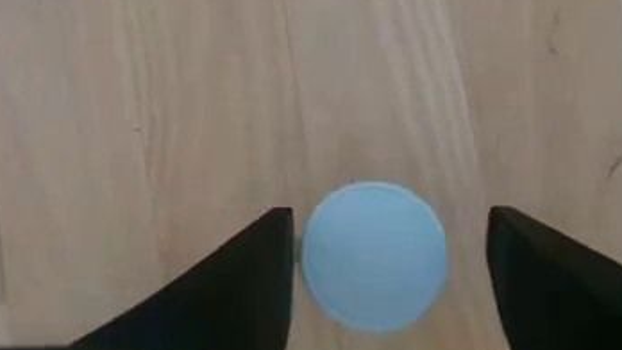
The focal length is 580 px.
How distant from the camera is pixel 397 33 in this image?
16.1 centimetres

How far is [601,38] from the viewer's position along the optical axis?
0.509 feet

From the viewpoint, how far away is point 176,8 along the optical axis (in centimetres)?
16.7

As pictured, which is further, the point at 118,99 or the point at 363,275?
the point at 118,99

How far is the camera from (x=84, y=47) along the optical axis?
17.0 centimetres

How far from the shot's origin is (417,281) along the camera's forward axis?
0.101 metres

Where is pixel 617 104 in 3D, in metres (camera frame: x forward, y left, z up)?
(0.155, -0.085, 0.020)

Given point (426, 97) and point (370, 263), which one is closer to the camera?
point (370, 263)

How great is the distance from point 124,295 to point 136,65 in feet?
0.217

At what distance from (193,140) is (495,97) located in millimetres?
86

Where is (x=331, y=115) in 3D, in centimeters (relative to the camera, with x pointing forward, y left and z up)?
(16.3, -0.6, 1.7)

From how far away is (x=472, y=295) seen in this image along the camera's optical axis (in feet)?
0.522

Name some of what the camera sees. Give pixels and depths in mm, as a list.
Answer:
- small pale blue bottle [372, 258]: 101 mm

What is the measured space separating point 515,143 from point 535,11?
0.038 m

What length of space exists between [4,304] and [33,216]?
26mm

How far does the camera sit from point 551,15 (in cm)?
15.6

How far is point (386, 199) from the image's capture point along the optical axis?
0.338ft

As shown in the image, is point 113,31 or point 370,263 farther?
point 113,31
